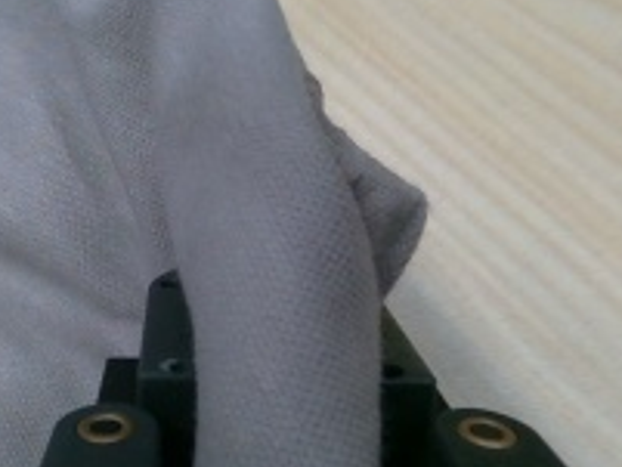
Operator: Of the surface at <181, 304> and the cloth located at <276, 412>, which is a longer way from the camera?
A. the cloth located at <276, 412>
B. the surface at <181, 304>
Robot: B
Operator: Distance of the surface at <521, 276> relative to the cloth located at <276, 412>?
A. 8 centimeters
B. 4 centimeters
Robot: A
Operator: Find the depth of the surface at <546, 119>.
A. 16 centimeters
B. 31 centimeters
Robot: A
Operator: Report the depth value at the surface at <564, 456>.
A. 8 centimeters
B. 12 centimeters
Robot: B
